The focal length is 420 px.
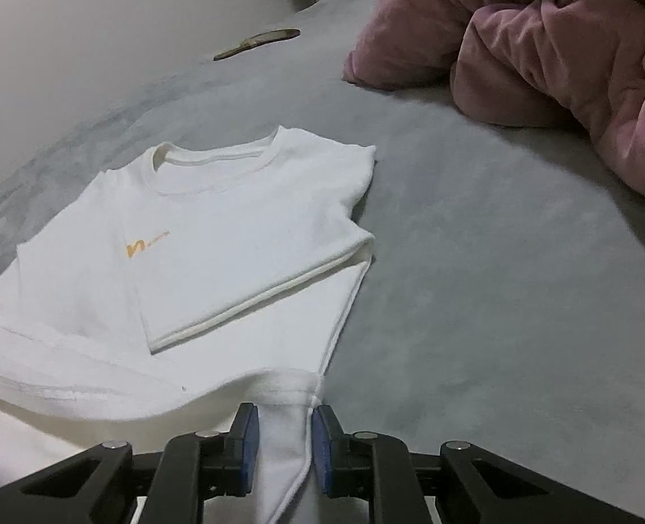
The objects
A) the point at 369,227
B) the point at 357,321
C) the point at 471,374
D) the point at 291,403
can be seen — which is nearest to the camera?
the point at 291,403

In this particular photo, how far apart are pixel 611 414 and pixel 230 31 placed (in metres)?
2.158

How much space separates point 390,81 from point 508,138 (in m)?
0.195

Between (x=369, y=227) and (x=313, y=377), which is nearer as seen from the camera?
(x=313, y=377)

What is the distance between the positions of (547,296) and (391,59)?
0.358m

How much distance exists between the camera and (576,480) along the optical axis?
0.128 m

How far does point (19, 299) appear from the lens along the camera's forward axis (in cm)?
28.4

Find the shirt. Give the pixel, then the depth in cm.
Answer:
(236, 228), 28.7 cm

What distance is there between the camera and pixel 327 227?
0.251 m

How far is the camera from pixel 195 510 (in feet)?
0.191

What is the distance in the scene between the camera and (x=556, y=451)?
140 mm

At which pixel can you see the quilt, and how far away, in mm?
(595, 34), 220 mm

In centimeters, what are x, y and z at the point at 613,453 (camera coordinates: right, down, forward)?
(12.3, 7.3, 13.2)

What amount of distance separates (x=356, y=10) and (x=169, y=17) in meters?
0.884

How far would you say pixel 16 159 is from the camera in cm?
106.4

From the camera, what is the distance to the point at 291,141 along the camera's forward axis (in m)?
0.364

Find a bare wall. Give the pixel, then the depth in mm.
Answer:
[25, 34], 978 mm

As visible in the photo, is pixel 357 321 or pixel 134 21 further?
pixel 134 21

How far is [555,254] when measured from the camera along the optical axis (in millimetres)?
224

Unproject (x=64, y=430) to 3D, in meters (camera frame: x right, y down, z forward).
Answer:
(-0.108, 0.069, 0.144)
